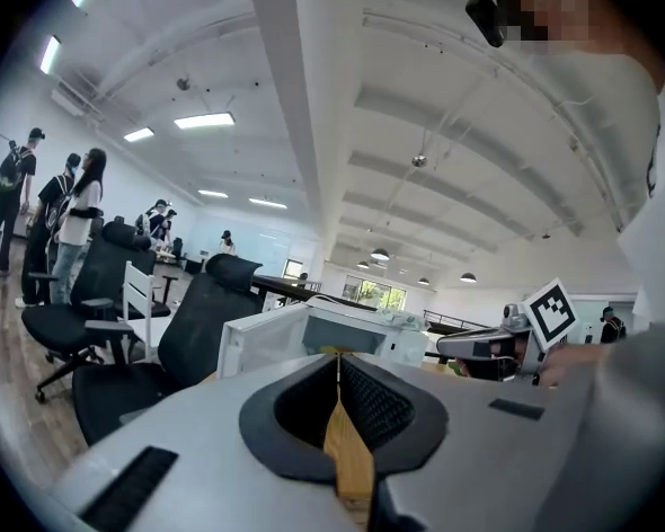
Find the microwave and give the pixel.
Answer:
(353, 330)

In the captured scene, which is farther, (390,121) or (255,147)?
(255,147)

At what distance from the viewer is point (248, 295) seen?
74.6 centimetres

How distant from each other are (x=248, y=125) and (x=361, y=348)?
4217mm

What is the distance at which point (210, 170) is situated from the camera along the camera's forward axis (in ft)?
14.478

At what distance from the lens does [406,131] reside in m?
2.271

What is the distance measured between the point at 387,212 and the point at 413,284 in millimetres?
2970

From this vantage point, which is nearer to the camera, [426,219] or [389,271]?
[426,219]

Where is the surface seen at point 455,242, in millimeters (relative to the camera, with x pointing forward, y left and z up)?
(4935, -4122, 795)

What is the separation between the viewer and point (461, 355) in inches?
7.12

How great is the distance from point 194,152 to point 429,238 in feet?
25.236

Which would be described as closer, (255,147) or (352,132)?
(352,132)

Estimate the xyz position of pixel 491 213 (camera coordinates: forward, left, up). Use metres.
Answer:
(3.241, -3.997, 1.351)

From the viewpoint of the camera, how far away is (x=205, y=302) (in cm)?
72.6

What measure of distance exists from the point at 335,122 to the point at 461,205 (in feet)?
12.008

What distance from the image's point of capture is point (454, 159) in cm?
242.6

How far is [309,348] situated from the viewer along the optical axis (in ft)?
2.182

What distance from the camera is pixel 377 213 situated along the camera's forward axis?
4949 mm
